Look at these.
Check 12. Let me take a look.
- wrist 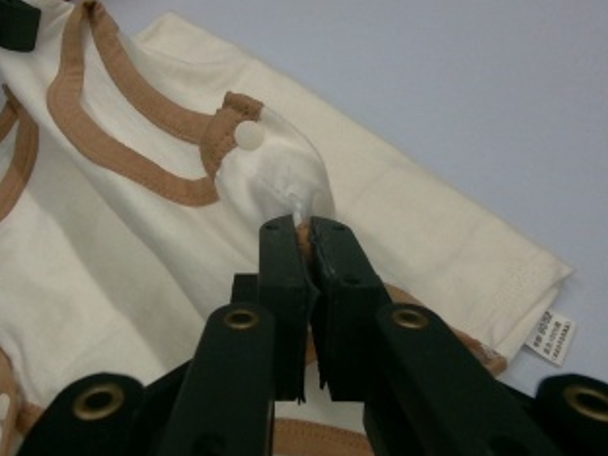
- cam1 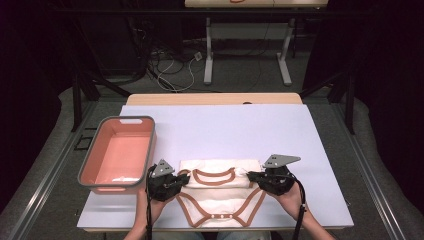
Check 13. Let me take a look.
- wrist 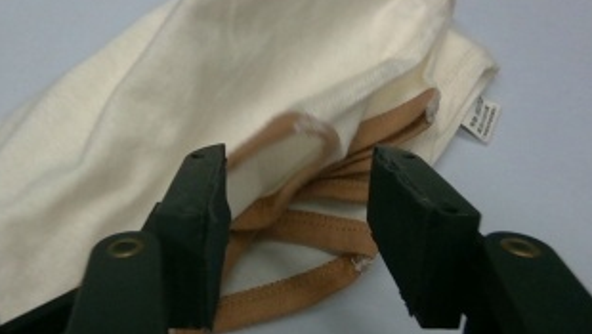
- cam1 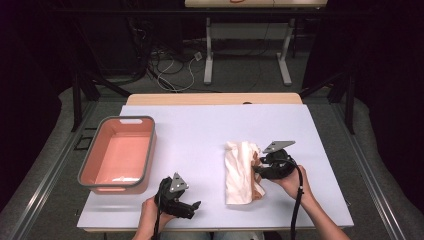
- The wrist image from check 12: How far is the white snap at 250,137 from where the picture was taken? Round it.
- 14 centimetres.
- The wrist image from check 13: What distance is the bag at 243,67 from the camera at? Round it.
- Roughly 16 centimetres from the viewpoint.
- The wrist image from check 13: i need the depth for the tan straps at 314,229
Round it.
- That's 15 centimetres.
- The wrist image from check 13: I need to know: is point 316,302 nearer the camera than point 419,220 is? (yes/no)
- no
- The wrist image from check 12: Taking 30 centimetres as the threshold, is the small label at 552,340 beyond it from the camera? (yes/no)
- no
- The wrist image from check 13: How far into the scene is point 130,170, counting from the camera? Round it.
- The camera is 15 centimetres from point 130,170.
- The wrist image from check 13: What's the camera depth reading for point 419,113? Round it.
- 16 centimetres.
